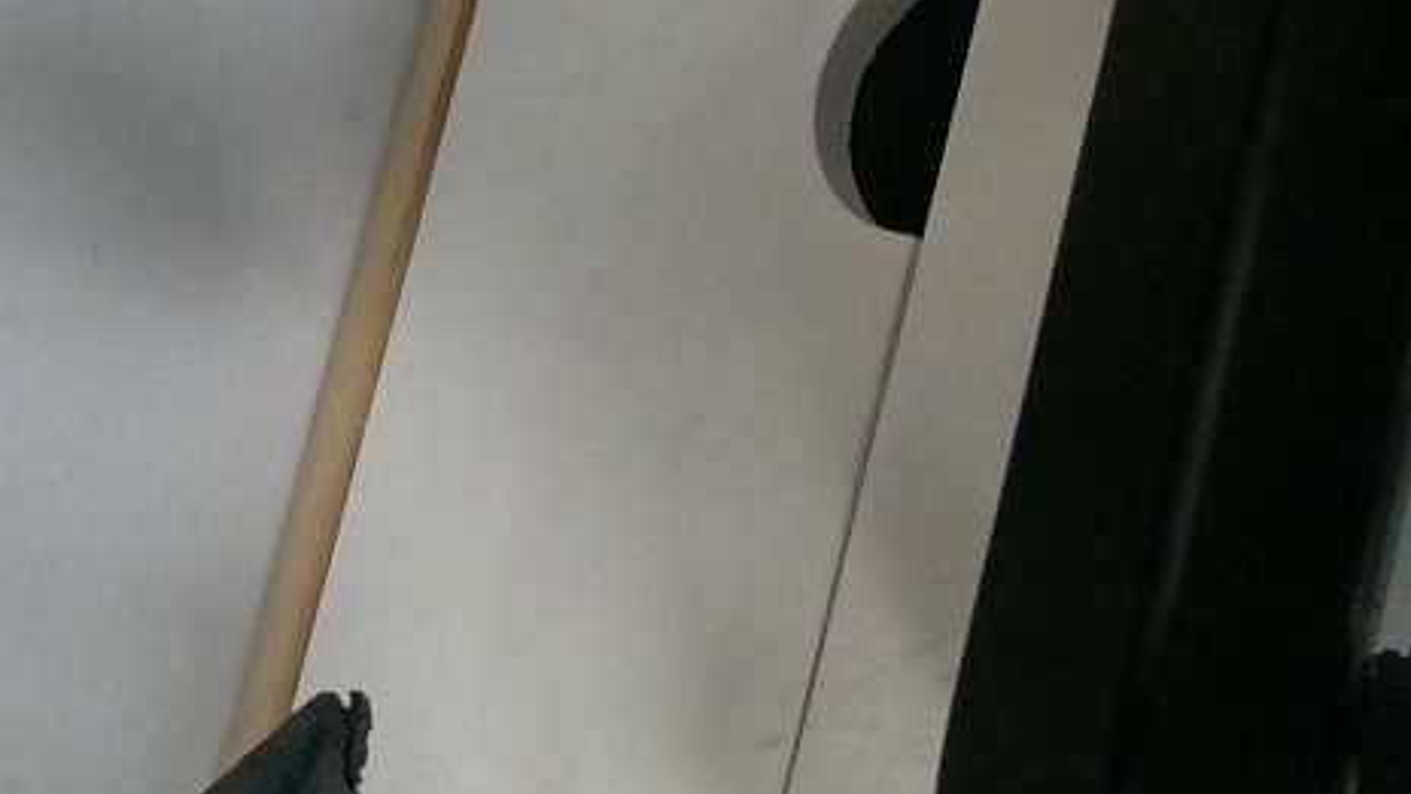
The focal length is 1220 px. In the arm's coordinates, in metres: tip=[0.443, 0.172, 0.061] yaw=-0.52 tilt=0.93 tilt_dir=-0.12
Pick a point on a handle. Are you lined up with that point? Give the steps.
Handle: at (1132, 692)
Spot straight below the gripper: (801, 699)
Gap right in the image ≈ 0.004 m
Gap up in the image ≈ 0.007 m
Image right, in the arm's axes = (cos(yaw), sin(yaw)) = (cos(-0.52), sin(-0.52)) = (0.868, -0.497)
Image up, in the arm's axes = (-sin(yaw), cos(yaw)) = (0.497, 0.868)
Move = gap right × image right + gap up × image up = 0.004 × (0.868, -0.497) + 0.007 × (0.497, 0.868) = (0.007, 0.004) m
Goal = tip + move = (0.443, 0.172) + (0.007, 0.004) = (0.450, 0.176) m
Distance to move = √(0.007² + 0.004²) = 0.008 m
Lined up (within 0.02 m)? 0.008 < 0.02, so yes
